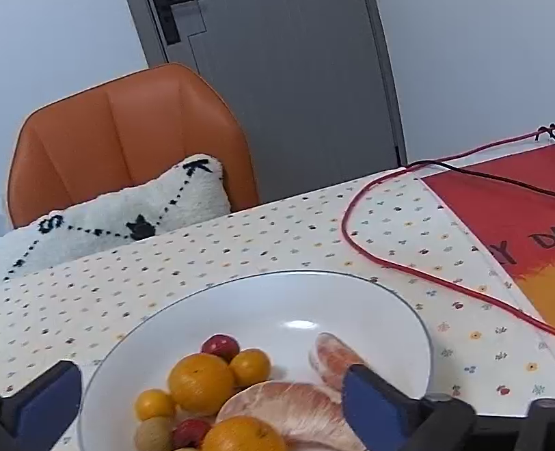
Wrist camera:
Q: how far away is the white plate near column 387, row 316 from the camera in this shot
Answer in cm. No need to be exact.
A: around 31 cm
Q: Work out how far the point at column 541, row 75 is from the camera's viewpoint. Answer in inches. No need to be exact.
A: around 38 in
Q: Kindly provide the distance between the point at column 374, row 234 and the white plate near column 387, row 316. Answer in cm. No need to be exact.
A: around 17 cm
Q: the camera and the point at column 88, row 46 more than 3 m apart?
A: nope
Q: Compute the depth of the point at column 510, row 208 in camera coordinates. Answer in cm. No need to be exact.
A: around 45 cm
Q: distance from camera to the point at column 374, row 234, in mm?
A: around 467 mm
